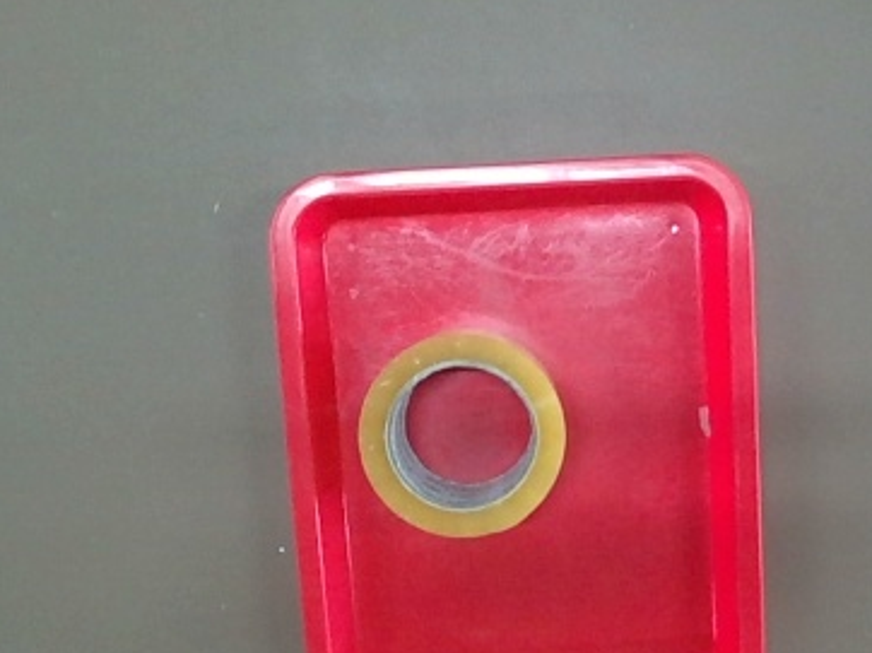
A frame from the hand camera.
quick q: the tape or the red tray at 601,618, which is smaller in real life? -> tape
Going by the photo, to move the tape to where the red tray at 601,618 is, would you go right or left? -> right
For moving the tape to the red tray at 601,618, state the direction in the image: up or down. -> down
